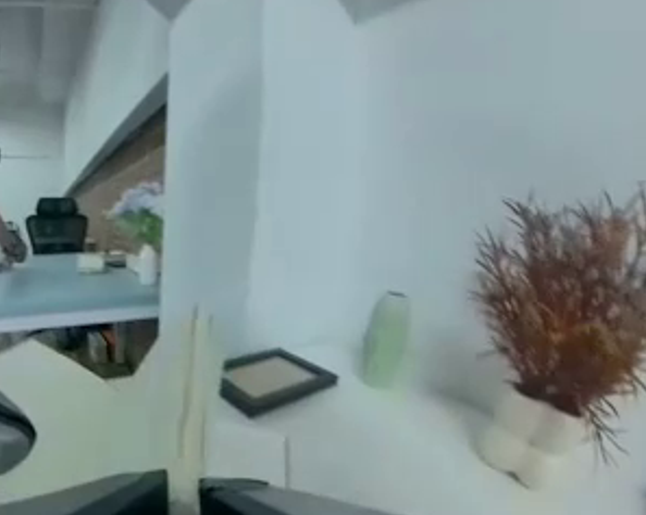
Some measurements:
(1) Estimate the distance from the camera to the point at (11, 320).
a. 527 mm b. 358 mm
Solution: a. 527 mm
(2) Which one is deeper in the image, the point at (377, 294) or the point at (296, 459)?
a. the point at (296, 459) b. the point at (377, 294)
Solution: b. the point at (377, 294)
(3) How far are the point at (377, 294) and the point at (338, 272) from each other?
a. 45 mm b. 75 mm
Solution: b. 75 mm
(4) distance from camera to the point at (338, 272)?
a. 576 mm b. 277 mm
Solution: a. 576 mm
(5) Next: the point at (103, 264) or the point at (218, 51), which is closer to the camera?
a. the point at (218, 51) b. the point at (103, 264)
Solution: a. the point at (218, 51)
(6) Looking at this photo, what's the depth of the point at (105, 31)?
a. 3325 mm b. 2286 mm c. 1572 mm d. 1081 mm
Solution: c. 1572 mm
